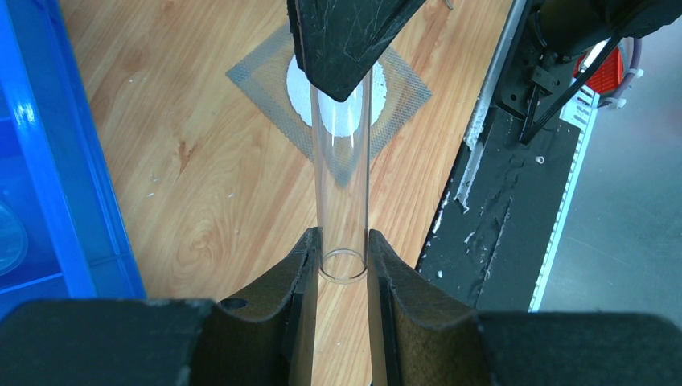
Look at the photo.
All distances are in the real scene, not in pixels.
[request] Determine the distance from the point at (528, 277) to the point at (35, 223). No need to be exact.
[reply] roughly 15 in
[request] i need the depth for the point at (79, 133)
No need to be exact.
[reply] roughly 8 in
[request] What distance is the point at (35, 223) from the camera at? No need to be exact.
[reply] roughly 9 in
